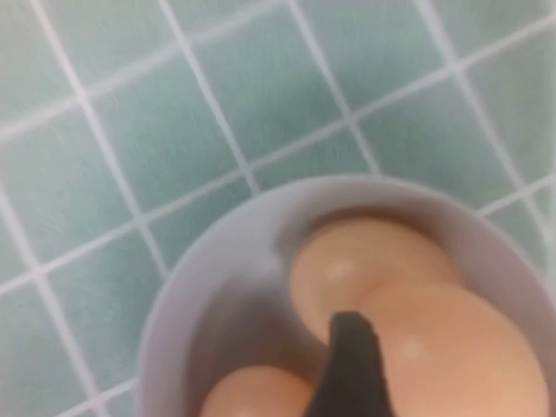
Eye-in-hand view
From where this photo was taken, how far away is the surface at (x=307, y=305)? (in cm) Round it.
Close to 21 cm.
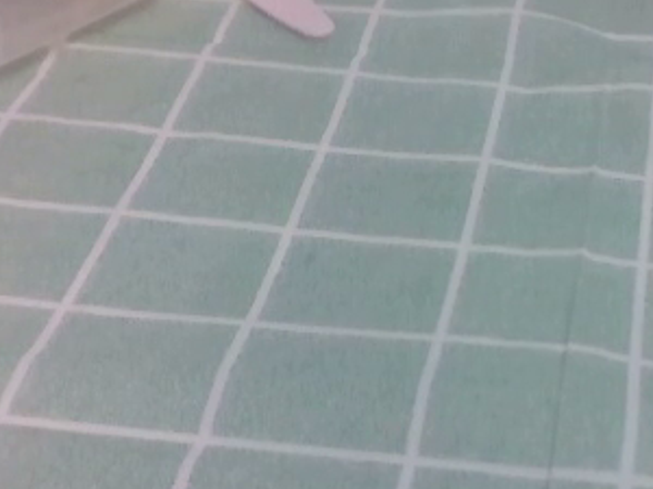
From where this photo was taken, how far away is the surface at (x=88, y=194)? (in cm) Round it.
Close to 37 cm.
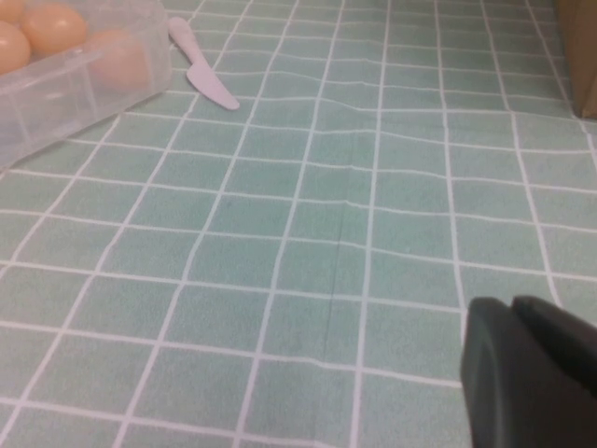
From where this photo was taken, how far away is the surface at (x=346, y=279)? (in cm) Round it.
Close to 29 cm.
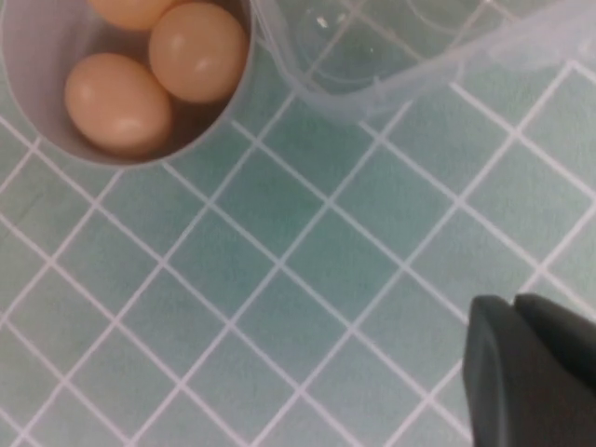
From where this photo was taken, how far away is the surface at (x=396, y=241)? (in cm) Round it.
Close to 28 cm.
